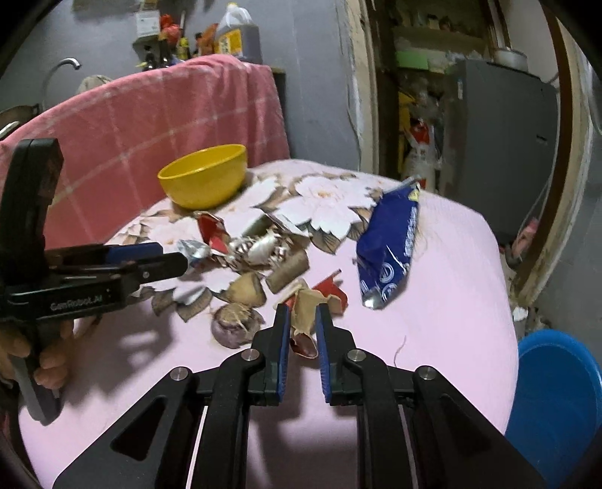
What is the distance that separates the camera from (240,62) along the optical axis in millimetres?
385

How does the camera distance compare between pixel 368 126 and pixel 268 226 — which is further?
pixel 368 126

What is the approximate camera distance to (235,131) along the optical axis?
0.447 meters

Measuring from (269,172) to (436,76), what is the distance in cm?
162.3

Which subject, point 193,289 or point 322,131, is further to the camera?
point 322,131

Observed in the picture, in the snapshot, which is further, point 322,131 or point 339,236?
point 322,131

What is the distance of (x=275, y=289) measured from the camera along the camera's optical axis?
0.563 ft

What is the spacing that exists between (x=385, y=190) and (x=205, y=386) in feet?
0.806

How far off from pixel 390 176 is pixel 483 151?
744mm

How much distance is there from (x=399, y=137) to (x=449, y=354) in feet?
4.905

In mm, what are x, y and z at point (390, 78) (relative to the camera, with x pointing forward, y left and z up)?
(992, -534, 1004)

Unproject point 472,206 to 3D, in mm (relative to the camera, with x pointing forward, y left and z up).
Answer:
(815, -783, 200)

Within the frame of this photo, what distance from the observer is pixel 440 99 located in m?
0.972

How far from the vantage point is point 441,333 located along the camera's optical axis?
11.1 cm

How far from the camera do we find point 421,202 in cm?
22.2

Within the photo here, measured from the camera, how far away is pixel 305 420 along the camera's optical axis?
0.293ft

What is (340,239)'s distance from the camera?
19.7 cm

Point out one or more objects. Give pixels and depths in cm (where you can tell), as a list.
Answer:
- blue bucket (557, 406)
- blue snack bag (388, 248): 14.1 cm
- purple onion (235, 325): 13.4 cm
- yellow bowl (205, 177): 26.2 cm
